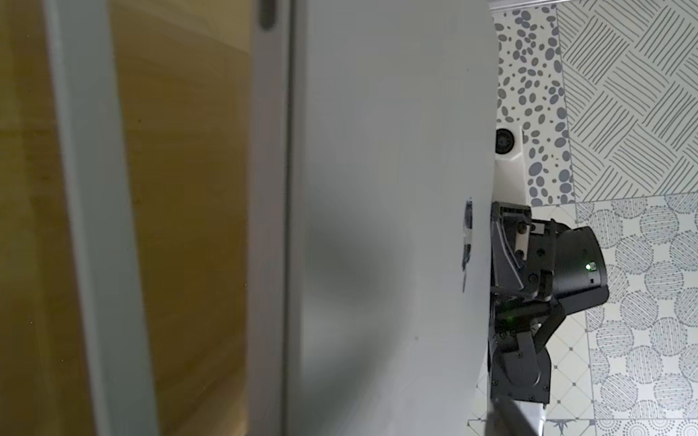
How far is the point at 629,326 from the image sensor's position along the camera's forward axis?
729mm

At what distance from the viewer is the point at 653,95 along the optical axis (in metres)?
0.669

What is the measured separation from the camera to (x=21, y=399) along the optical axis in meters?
0.091

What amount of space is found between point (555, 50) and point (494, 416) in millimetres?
750

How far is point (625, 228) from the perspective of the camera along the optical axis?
708 millimetres

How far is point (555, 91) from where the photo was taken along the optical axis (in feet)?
2.333

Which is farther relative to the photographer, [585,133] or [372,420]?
[585,133]

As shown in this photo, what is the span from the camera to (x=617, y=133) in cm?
69.2

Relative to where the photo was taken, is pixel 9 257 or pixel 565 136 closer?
pixel 9 257

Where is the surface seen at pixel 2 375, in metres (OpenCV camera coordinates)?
(-0.059, 0.025, 0.088)

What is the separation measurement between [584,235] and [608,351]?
411mm

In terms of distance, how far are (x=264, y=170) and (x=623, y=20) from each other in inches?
31.99

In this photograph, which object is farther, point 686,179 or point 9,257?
point 686,179

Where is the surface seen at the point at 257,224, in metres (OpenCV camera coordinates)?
(-0.012, 0.000, 0.065)

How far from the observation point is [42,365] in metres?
0.095

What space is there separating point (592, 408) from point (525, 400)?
0.418m

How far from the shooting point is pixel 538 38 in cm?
70.7
